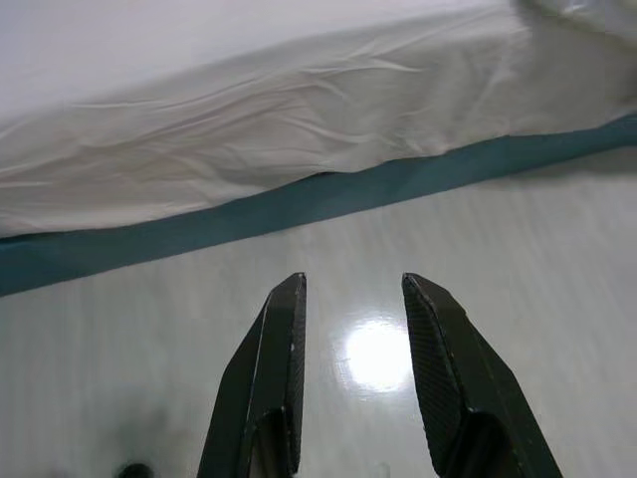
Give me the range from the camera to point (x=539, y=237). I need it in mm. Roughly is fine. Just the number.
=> 897
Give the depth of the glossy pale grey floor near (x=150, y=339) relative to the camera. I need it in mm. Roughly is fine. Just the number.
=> 743
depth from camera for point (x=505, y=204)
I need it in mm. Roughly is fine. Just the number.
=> 905
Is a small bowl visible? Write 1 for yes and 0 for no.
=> 0
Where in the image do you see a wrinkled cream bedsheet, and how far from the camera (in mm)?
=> (x=280, y=110), 479 mm
